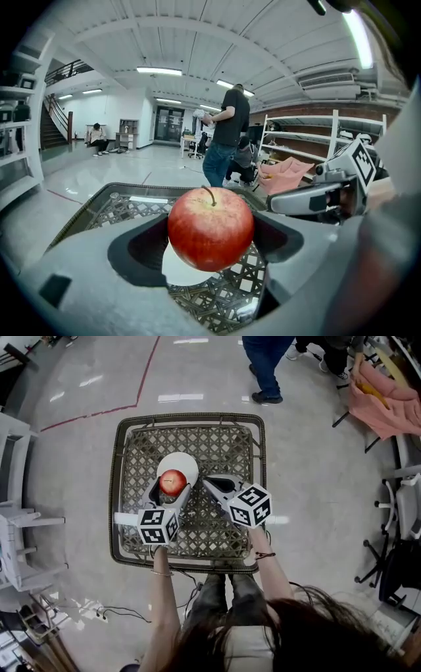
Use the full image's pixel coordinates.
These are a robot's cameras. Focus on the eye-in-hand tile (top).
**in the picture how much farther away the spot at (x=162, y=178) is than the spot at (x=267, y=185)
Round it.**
0.4 m

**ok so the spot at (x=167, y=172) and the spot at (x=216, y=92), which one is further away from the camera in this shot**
the spot at (x=216, y=92)

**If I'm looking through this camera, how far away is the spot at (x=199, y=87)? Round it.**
3.5 m

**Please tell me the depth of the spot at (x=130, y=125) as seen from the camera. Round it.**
3.5 m

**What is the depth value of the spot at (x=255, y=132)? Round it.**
3.8 m

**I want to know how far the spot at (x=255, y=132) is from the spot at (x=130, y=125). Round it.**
5.4 m

